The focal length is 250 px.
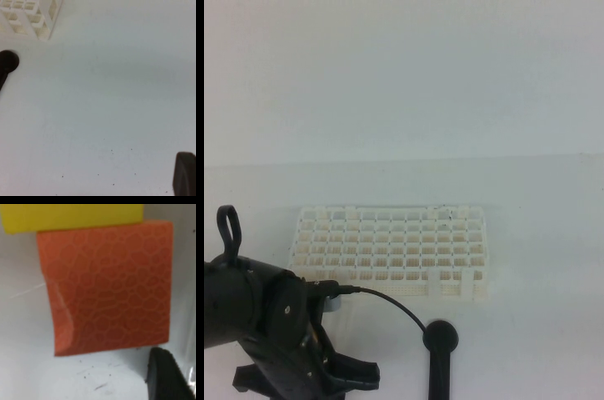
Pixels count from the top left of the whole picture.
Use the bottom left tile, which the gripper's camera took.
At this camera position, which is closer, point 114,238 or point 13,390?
point 114,238

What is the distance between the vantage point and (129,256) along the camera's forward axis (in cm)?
7.4

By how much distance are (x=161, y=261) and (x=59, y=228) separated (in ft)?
0.10

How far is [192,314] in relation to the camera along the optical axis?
0.11 m

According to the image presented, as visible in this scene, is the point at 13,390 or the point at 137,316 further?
the point at 13,390

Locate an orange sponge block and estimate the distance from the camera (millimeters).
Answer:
(109, 285), 76 millimeters

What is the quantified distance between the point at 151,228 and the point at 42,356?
69 millimetres

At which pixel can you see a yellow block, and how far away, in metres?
[73, 216], 0.069 metres

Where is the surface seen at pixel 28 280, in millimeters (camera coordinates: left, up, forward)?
(27, 8, 97)

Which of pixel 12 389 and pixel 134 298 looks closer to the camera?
pixel 134 298

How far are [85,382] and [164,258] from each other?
68 millimetres

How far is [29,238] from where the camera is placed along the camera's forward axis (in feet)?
0.30

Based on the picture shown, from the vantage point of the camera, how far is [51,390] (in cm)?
11.3

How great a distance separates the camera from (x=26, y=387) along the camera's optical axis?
111 mm

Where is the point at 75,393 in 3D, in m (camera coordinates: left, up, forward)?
(0.010, -0.042, 0.115)

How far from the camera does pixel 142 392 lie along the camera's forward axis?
0.391ft

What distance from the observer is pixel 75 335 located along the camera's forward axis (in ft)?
0.26

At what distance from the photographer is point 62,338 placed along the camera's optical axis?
8.1 cm

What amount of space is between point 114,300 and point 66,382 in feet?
0.18
